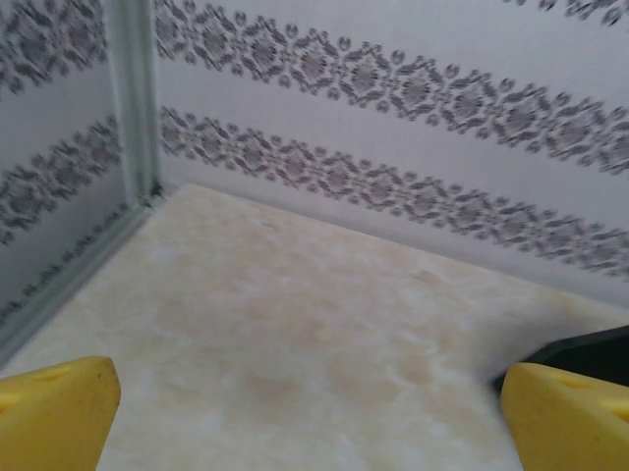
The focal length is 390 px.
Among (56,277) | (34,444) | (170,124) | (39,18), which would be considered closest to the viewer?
(34,444)

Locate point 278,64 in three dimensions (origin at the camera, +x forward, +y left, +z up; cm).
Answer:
(45.1, 3.4, 20.5)

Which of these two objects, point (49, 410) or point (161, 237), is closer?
point (49, 410)

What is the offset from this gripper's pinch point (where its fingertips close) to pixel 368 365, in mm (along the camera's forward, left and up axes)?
(293, -59, -93)

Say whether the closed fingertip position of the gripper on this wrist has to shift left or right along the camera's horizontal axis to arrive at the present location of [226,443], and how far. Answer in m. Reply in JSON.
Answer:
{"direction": "left", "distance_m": 0.066}

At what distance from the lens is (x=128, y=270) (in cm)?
42.7

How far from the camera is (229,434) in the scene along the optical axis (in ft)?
1.03

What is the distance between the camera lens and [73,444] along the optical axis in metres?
0.08

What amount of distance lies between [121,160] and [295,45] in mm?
280

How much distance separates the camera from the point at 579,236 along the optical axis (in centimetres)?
49.4

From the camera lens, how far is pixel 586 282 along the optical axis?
528mm

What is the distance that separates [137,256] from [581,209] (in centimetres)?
53.8

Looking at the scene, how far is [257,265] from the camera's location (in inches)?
18.44

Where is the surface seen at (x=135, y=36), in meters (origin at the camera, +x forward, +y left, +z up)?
(0.447, 0.202, 0.237)

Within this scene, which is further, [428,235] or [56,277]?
[428,235]

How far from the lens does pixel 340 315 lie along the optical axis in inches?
16.93

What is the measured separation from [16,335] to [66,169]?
0.18 metres

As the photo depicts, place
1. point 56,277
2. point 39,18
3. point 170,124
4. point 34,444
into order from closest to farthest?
point 34,444 → point 39,18 → point 56,277 → point 170,124

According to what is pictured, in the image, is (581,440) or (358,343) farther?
(358,343)

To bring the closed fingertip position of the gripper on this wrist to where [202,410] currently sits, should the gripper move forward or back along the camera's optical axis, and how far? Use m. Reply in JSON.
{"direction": "forward", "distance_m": 0.231}

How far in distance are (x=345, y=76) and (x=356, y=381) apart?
0.33 m

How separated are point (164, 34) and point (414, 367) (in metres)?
0.47

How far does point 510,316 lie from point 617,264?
0.565 ft

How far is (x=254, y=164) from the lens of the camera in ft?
1.76

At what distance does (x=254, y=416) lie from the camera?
0.33m

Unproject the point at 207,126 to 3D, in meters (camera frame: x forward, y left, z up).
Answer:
(0.518, 0.134, 0.151)

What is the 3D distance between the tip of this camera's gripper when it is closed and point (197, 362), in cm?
29.4
